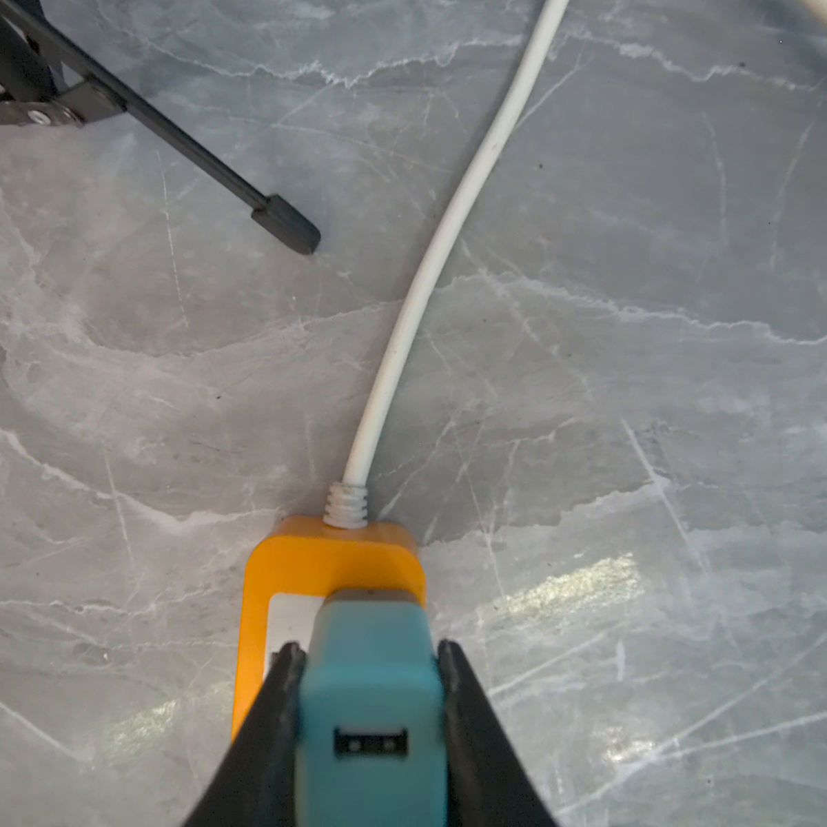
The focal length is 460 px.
1. Measured only along the gripper's pointing direction, how far away from the fingertips is the tripod at (21, 58)? Report lengths in centimeters. No need to be exact. Don't use digits.
Ten centimetres.
2. Relative to where the hand is now, is the tripod at (21, 58) left or right?
Left.
3. How should the TCP move vertically in its camera image, up or down, to point straight at the tripod at (21, 58)?
Up.
